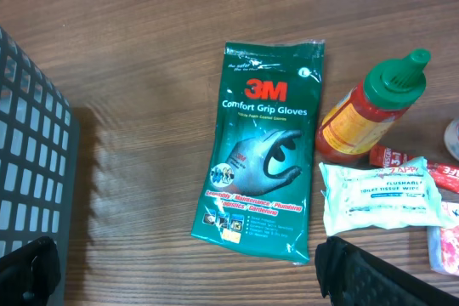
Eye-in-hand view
<question>In which direction and by how much should the end effector translate sideways to align with the white packet at (387, 198)? (in cm)</question>
<answer>I'd say 21.2 cm right.</answer>
<question>Is the green ribbed lid beyond where the jaws end up after a 20 cm advance along their pointing direction?</question>
<answer>no</answer>
<question>Exercise: find the lateral displacement from the fingertips to the green ribbed lid. (in cm)</question>
<answer>15.7 cm right, roughly.</answer>
<question>What's the approach distance from the fingertips to the white packet at (387, 198)? (in cm)</question>
<answer>Still 17.5 cm.</answer>
